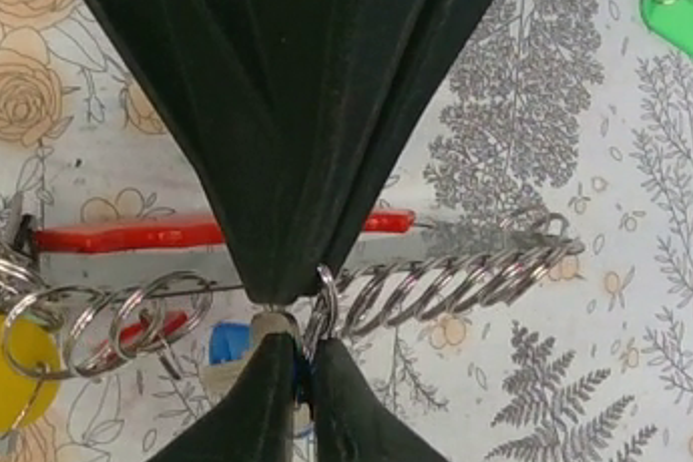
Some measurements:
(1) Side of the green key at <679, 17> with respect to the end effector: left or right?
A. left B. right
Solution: B
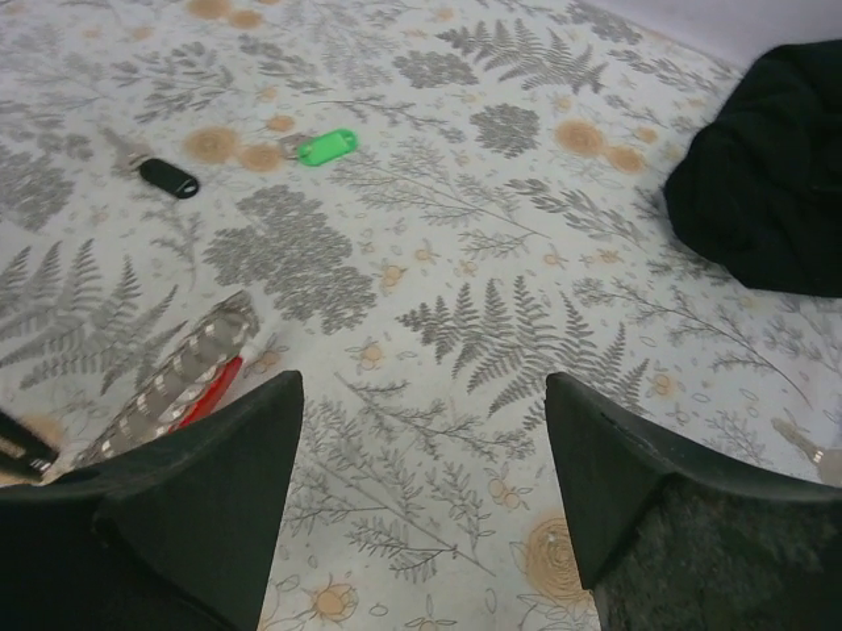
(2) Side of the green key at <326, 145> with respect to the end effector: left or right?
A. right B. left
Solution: B
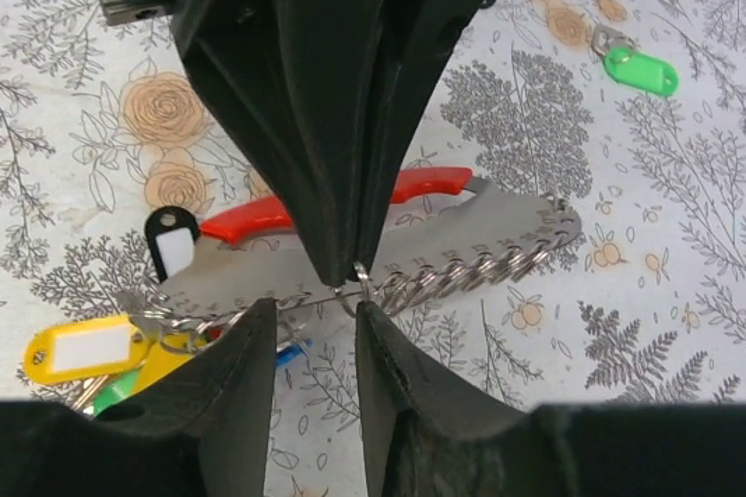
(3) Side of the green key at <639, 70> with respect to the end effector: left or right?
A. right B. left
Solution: A
